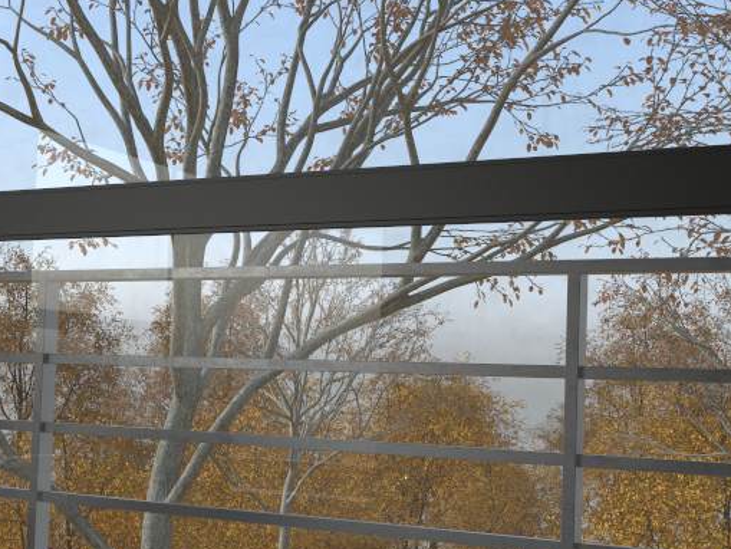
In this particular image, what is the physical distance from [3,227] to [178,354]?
11.9 metres

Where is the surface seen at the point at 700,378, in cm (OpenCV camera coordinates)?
(127, 40, 501)

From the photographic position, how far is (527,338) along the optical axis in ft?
11.1

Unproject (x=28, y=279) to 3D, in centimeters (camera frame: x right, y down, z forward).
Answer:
(-143, 2, 530)

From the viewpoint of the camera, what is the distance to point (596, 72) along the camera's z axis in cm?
360

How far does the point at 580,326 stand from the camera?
519 cm

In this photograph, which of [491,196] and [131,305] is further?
[131,305]

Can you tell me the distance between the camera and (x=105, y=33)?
155 inches

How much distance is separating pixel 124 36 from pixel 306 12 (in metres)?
12.7

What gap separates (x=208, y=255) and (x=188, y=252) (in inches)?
438

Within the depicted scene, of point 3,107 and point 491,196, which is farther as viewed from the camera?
point 3,107

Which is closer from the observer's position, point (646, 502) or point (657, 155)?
point (657, 155)

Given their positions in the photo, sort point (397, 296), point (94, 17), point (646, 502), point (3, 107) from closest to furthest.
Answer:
1. point (94, 17)
2. point (3, 107)
3. point (397, 296)
4. point (646, 502)

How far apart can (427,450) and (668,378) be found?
1.01 meters

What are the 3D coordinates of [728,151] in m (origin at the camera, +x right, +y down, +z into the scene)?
(0.49, -0.16, 1.78)

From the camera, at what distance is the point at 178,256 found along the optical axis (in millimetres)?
13964

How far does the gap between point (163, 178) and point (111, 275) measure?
7.92 metres

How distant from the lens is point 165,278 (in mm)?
5178

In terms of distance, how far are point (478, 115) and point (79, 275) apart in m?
2.25

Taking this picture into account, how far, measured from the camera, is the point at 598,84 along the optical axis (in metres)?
3.60

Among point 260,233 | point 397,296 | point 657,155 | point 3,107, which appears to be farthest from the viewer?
point 397,296

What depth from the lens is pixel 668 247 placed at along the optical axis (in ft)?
11.4

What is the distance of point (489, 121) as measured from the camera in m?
13.2
